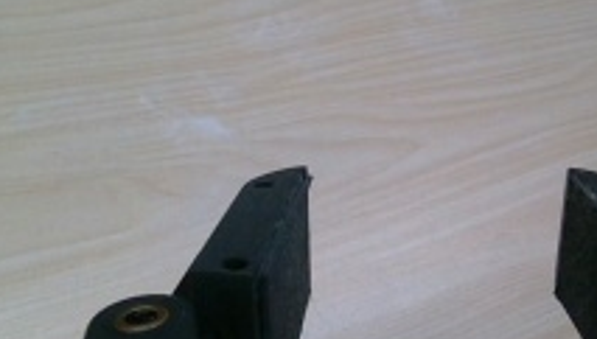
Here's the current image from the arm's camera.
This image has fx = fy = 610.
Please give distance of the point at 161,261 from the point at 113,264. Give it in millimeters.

15 mm.

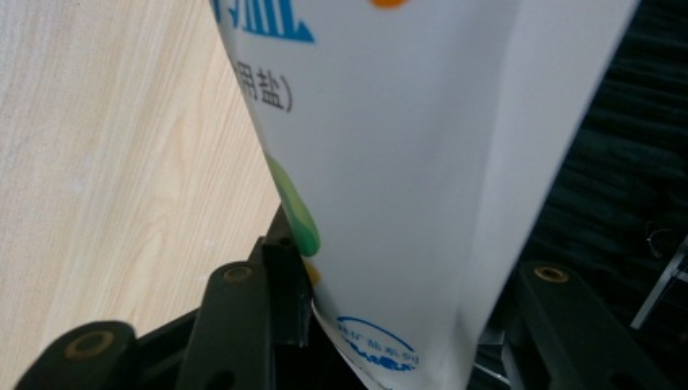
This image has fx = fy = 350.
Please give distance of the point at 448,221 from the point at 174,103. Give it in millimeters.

211 mm.

